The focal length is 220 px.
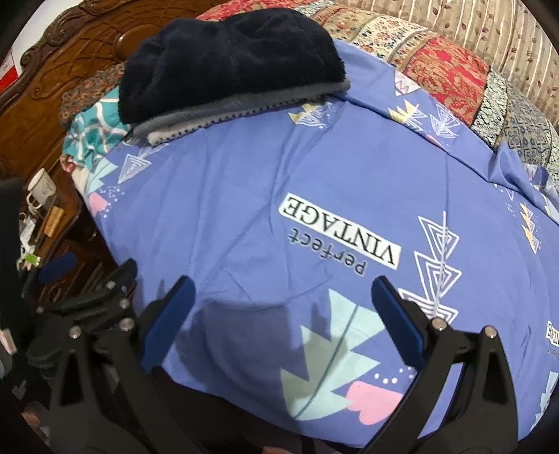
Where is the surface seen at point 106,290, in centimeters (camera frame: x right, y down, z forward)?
(-12.1, 4.5, 10.7)

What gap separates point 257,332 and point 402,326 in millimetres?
179

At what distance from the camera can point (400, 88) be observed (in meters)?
0.434

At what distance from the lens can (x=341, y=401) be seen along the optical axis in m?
0.174

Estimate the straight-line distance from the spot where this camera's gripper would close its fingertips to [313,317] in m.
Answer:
0.126

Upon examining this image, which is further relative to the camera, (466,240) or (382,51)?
(382,51)

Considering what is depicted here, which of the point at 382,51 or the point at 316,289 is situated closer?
the point at 316,289

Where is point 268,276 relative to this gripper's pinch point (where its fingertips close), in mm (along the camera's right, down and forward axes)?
(-18, 24, 121)

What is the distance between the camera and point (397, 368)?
0.189 meters

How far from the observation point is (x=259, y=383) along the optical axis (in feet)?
0.633

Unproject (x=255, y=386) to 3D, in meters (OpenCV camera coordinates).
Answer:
(-0.030, 0.182, 0.192)

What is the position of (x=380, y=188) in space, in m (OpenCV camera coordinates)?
(0.159, -0.059, 0.324)

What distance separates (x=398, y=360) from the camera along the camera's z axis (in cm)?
19.5

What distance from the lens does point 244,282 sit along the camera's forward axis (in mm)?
243

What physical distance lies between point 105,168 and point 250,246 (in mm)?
457

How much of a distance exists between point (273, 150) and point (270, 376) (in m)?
0.342

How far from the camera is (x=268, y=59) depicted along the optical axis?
0.344 m

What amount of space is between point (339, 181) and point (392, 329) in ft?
0.891

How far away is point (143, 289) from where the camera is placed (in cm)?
24.0

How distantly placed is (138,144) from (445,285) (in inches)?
27.45

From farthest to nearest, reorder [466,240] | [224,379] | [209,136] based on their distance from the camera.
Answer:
1. [209,136]
2. [466,240]
3. [224,379]

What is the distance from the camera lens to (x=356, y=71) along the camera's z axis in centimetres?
46.4

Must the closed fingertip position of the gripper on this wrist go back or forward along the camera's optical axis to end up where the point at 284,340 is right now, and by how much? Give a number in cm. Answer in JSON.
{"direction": "forward", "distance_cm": 8.5}

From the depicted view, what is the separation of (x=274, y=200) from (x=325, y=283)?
13.3 cm

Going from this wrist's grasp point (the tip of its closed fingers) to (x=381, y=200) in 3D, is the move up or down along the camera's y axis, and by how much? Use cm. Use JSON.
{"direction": "up", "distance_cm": 7.4}

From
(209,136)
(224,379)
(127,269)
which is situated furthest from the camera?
(209,136)
